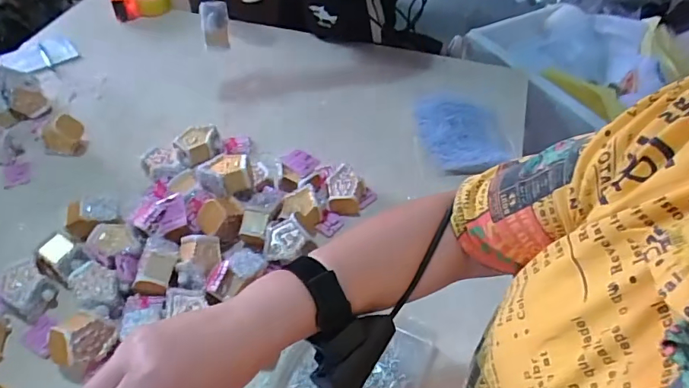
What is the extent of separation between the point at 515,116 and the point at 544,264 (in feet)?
2.687

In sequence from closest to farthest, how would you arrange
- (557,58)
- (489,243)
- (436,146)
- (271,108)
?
(489,243), (436,146), (271,108), (557,58)

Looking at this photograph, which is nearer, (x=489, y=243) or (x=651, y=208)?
(x=651, y=208)

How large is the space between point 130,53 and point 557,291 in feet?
3.611

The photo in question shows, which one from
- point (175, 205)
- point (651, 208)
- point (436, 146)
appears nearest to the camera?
point (651, 208)

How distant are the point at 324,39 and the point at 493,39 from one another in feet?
1.457

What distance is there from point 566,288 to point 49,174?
955mm

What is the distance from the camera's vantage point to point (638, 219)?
0.805ft

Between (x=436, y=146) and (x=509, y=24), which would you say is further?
(x=509, y=24)

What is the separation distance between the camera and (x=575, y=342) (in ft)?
0.859

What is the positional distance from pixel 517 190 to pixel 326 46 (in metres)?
0.930

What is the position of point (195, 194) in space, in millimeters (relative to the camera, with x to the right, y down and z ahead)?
(-245, 1, 791)

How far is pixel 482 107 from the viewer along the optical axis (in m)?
1.047

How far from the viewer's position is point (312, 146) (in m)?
1.005

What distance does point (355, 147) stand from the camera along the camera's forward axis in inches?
40.37

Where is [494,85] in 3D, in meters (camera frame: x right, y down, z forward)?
(0.344, -0.248, 1.101)

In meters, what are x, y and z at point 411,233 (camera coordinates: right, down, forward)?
(0.055, 0.033, 0.399)

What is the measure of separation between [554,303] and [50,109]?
108.0 centimetres

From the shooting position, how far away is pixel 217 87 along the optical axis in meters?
1.092

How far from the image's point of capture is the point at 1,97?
958mm

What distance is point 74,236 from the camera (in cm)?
79.4

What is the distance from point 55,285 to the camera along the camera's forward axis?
73.3cm
